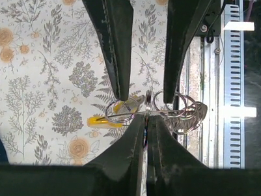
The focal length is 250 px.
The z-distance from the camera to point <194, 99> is 49.5 centimetres.
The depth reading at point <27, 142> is 51.9 centimetres.
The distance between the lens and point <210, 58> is 50.2 centimetres.
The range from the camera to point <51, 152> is 51.1 centimetres.
